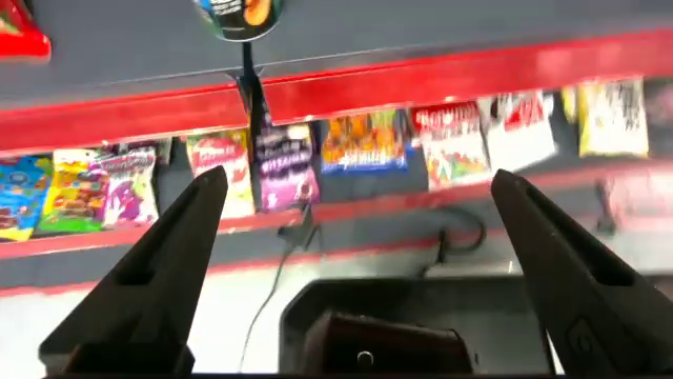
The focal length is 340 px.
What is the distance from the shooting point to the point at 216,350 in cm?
102.5

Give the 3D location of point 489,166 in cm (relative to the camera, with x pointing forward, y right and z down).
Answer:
(66.5, 29.3, -5.6)

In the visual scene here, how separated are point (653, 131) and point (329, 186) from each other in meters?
0.655

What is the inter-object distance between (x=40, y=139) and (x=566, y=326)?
1.198 ft

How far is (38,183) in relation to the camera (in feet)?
2.144

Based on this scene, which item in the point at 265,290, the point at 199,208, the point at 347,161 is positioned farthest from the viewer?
the point at 265,290

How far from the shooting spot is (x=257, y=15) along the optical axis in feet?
0.805

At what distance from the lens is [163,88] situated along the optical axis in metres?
0.262

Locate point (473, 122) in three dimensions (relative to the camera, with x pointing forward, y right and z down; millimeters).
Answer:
(642, 254, -136)

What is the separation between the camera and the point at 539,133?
0.656 meters

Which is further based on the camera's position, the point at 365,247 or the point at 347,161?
the point at 365,247

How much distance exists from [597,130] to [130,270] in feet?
2.668

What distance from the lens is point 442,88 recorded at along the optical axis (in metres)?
0.277

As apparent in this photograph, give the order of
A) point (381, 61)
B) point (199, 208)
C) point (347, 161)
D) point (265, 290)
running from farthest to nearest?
point (265, 290)
point (347, 161)
point (381, 61)
point (199, 208)

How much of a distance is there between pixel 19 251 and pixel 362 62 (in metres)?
0.759

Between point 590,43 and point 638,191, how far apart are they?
0.845 meters

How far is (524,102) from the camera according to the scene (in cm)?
65.5

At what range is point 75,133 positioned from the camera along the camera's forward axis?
0.916 feet

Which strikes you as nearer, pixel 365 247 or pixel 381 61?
pixel 381 61

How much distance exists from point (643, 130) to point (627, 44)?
554 millimetres

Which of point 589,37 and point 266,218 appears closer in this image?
point 589,37

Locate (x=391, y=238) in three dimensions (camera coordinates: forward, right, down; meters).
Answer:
(1.023, 0.162, 0.125)

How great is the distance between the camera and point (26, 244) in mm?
646
